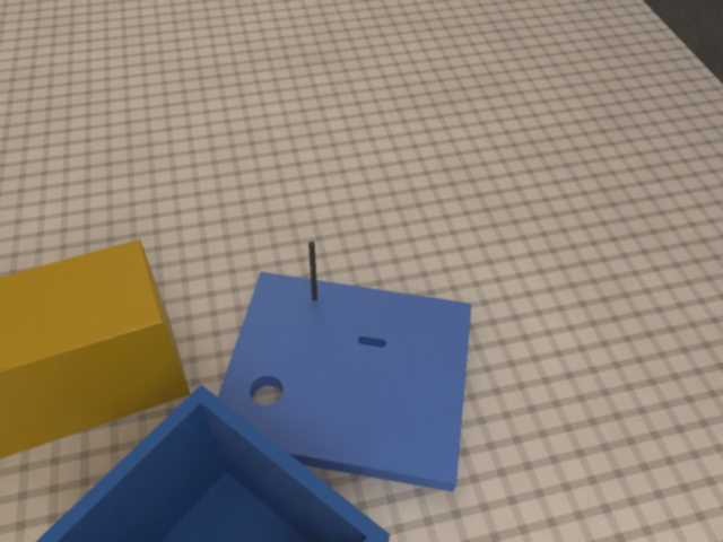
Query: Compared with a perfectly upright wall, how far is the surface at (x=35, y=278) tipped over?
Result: 90°.
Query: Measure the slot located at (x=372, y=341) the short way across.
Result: 0.6 cm.
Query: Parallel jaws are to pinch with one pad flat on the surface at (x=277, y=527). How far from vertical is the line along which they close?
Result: 0°.
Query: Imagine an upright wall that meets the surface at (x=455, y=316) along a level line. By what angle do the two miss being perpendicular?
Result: 0°.
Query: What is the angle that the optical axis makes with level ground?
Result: 52°.
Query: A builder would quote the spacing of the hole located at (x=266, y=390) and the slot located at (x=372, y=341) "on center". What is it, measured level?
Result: 7.6 cm.
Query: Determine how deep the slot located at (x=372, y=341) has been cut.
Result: 0.7 cm.
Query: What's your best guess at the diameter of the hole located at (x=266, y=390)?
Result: 2.1 cm.
